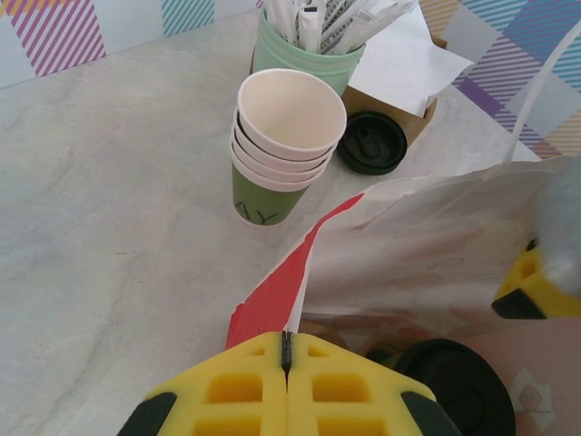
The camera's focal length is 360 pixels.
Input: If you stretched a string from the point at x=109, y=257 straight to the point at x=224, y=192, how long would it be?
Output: 0.139 metres
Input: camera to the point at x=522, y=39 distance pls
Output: 0.579 metres
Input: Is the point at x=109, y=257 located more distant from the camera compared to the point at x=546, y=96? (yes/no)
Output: no
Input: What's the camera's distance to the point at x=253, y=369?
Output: 0.072 metres
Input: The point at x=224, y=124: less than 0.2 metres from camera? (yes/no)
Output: no
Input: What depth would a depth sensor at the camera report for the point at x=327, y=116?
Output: 0.303 metres
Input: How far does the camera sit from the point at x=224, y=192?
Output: 0.411 metres
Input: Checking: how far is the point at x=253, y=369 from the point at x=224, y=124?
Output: 0.422 metres
